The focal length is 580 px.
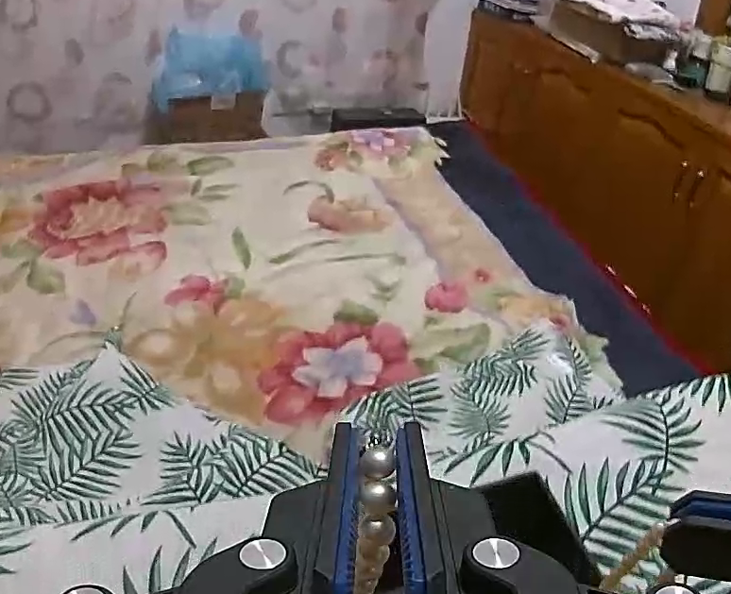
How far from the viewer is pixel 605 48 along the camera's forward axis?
59.73 inches

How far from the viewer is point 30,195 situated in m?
1.010

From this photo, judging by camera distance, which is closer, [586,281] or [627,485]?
[627,485]

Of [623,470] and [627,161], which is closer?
[623,470]

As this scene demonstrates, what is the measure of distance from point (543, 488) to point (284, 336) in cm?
58.0

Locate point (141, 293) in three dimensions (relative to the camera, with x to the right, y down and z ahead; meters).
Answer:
(-0.336, -0.006, 0.827)

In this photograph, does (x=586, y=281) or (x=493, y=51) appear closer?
(x=586, y=281)

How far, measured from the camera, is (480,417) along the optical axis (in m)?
0.683

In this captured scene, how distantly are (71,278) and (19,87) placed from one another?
1199 mm

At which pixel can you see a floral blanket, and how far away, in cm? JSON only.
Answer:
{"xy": [190, 239], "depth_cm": 96.5}

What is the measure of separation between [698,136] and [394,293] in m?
0.968

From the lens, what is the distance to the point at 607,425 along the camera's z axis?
33.9cm

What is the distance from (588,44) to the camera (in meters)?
1.581

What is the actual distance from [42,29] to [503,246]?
156.1cm

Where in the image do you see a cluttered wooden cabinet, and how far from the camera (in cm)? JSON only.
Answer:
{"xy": [690, 192], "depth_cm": 131.3}

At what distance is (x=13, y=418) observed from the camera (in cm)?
56.4

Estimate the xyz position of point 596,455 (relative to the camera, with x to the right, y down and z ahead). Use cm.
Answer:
(13.6, 9.4, 31.6)

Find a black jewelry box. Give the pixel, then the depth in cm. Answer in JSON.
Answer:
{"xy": [531, 494], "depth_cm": 23.8}

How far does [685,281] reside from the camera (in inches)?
54.12

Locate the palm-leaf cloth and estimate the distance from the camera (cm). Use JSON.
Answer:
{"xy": [50, 436], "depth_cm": 51.9}

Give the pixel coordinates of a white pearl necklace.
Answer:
[378, 521]

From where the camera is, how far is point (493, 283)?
955 mm
